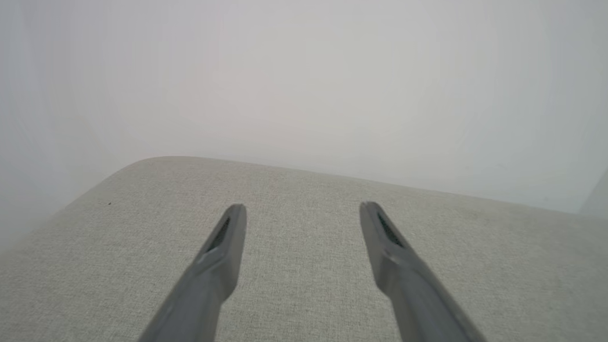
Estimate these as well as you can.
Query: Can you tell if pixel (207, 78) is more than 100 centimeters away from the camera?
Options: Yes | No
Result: No
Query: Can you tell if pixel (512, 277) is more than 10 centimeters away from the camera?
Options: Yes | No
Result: Yes
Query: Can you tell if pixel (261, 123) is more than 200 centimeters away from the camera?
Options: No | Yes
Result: No
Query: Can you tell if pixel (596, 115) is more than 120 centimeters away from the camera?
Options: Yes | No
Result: No
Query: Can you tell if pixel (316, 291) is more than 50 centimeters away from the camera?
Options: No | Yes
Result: No
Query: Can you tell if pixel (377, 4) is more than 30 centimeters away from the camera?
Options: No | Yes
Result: Yes
